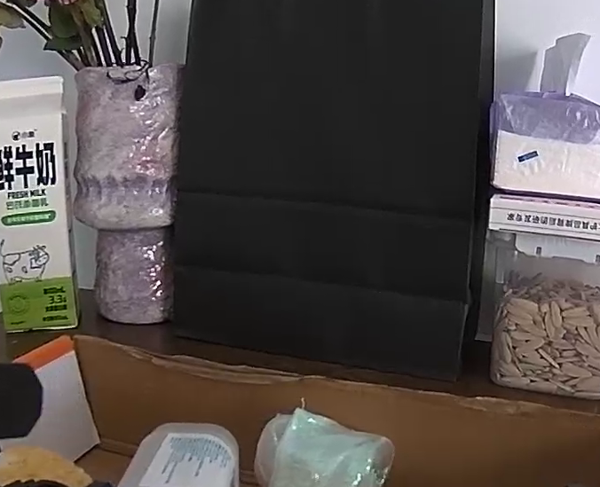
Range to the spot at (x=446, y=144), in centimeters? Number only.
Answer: 46.8
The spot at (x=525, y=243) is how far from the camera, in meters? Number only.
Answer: 0.438
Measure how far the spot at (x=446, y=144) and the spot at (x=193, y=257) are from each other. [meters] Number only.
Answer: 0.239
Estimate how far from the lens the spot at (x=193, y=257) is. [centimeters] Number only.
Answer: 57.2
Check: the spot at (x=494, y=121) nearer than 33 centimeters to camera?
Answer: no
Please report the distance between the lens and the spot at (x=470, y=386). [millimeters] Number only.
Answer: 483
